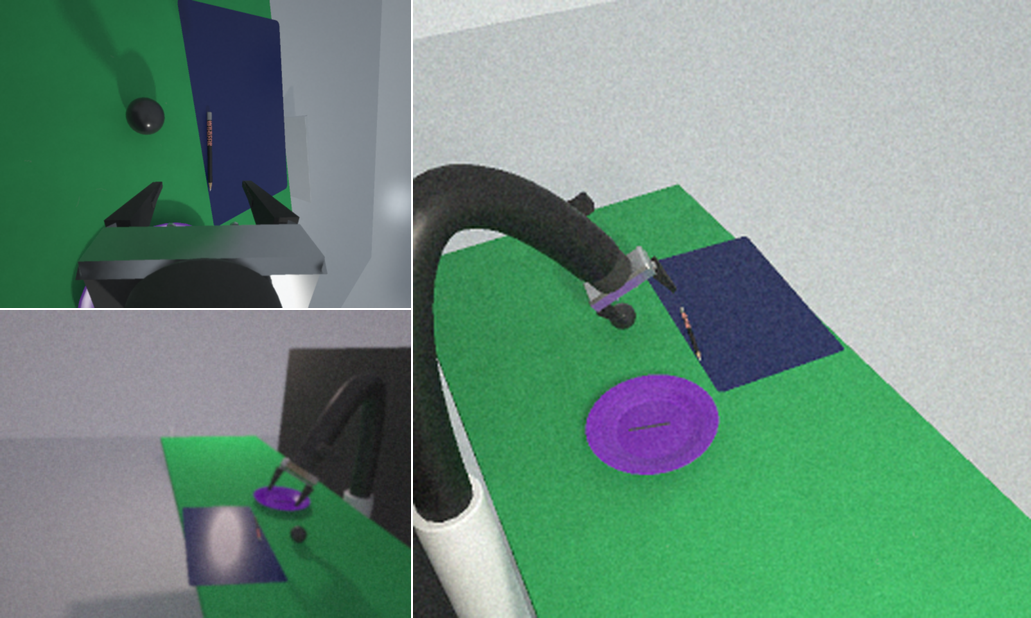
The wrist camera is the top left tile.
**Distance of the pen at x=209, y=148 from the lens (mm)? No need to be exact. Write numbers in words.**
two hundred fifty-four millimetres

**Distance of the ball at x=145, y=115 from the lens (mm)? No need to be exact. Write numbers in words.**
one hundred sixty-eight millimetres

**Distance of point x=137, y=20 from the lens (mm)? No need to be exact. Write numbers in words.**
one hundred ninety-two millimetres

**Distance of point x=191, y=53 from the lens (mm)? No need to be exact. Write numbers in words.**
two hundred thirty millimetres

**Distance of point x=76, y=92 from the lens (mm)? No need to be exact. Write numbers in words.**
one hundred seventy-one millimetres

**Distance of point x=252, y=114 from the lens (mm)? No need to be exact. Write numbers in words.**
three hundred two millimetres

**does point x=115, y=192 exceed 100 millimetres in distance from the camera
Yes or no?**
yes

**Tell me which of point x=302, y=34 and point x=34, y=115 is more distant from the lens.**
point x=302, y=34

